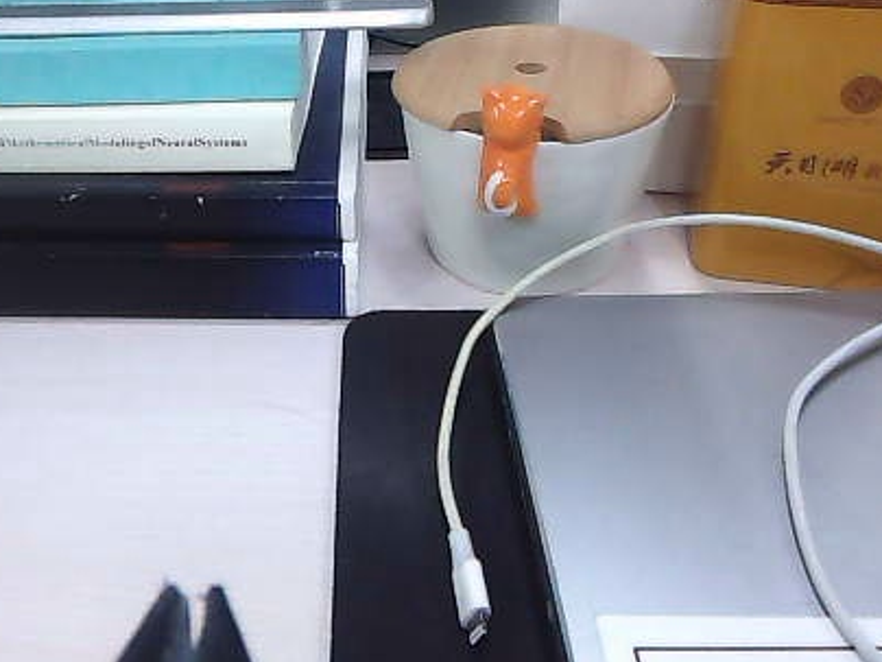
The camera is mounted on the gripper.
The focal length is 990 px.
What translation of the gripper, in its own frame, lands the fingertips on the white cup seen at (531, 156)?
right by 8.5 centimeters, down by 7.8 centimeters, forward by 23.7 centimeters
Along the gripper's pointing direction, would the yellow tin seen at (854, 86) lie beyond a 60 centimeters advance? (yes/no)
no
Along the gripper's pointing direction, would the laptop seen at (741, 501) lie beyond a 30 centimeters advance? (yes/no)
no
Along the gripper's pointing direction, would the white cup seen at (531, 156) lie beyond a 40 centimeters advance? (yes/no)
no
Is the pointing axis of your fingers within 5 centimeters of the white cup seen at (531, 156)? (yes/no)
no
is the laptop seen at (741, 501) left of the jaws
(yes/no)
no
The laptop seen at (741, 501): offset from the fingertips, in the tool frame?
right by 12.6 centimeters, down by 12.3 centimeters, forward by 12.7 centimeters
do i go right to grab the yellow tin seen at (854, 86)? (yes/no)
yes
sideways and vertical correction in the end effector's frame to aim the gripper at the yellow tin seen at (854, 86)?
right by 19.8 centimeters, down by 6.2 centimeters
